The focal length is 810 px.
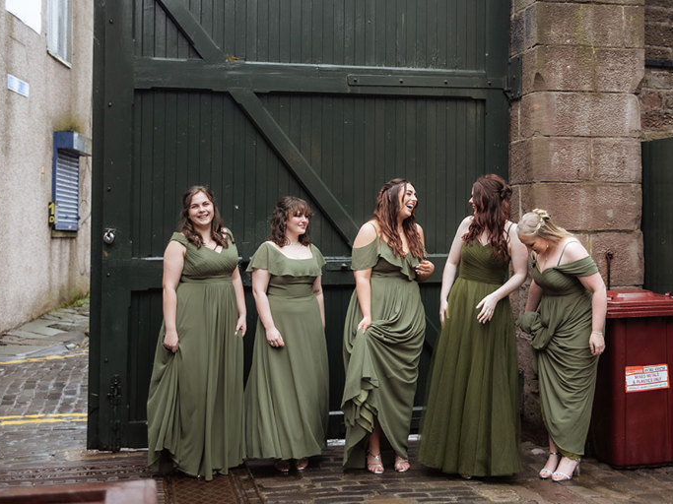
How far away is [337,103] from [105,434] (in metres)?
2.97

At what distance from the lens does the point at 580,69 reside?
608 cm

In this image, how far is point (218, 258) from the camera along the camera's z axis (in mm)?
5330

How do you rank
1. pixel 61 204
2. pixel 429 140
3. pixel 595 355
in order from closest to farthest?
pixel 595 355 → pixel 429 140 → pixel 61 204

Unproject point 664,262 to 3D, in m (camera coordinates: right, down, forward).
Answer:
(2.47, 0.08, 6.10)

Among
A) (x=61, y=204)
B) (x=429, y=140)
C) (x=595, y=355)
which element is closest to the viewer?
(x=595, y=355)

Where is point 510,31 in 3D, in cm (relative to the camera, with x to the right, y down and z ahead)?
(138, -175, 640)

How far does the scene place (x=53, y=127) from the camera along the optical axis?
43.7ft

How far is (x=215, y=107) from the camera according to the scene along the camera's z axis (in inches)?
235

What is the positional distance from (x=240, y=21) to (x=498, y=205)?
7.73 feet

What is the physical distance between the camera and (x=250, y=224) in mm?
6010

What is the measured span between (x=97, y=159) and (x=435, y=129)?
2.56 m

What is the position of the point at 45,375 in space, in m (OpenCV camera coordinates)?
(-3.16, 1.35, 8.81)

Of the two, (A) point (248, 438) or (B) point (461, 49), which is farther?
(B) point (461, 49)

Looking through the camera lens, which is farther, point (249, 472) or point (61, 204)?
point (61, 204)

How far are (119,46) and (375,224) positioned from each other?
7.30 ft

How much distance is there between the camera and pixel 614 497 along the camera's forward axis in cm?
495

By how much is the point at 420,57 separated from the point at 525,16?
2.78 feet

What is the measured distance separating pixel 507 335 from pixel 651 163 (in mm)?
1921

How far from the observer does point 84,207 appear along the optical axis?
48.9ft

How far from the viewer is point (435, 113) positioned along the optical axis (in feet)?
20.8

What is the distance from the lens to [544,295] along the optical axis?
5.43m

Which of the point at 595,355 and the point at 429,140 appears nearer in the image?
the point at 595,355
